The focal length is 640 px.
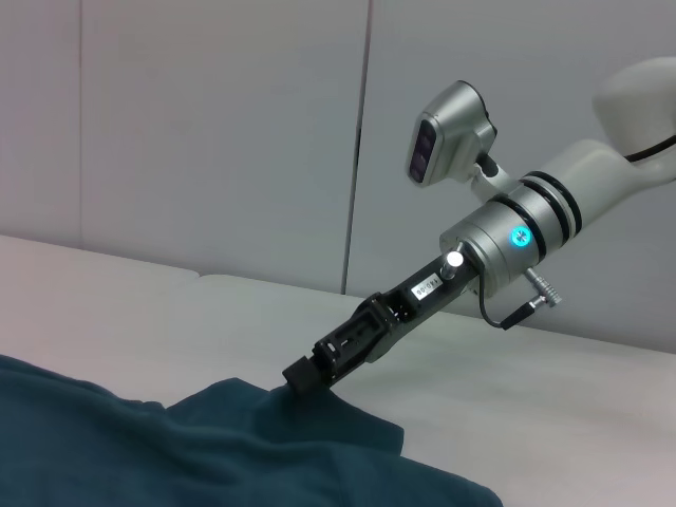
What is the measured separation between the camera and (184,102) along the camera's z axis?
0.827 m

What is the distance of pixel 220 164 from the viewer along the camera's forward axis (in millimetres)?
829

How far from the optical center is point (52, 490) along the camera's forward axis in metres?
0.355

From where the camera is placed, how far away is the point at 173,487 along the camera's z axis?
0.366m

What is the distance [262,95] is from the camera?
0.797 m

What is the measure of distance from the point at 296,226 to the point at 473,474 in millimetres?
456

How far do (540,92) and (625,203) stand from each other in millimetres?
154

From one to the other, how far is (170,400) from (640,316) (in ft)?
1.741

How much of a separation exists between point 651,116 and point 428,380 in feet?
0.896

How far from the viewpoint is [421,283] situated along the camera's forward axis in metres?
0.467

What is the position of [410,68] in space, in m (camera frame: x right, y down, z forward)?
(0.092, -0.219, 0.745)

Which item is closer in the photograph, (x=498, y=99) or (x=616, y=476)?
(x=616, y=476)

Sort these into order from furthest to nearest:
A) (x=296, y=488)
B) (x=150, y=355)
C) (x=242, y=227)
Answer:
(x=242, y=227) > (x=150, y=355) > (x=296, y=488)

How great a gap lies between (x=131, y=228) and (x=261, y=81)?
0.891 feet

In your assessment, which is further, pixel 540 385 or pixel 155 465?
pixel 540 385

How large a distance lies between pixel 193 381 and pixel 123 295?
9.53 inches

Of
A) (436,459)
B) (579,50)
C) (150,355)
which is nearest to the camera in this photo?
(436,459)

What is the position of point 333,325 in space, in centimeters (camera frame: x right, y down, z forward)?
(0.3, 7.2, 68.2)

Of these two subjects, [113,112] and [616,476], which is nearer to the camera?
[616,476]

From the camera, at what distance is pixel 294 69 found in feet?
2.561

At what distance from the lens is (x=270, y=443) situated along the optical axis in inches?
15.98

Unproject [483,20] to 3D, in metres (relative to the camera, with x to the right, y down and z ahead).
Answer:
(0.168, -0.262, 0.716)

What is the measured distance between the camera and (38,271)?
30.43 inches
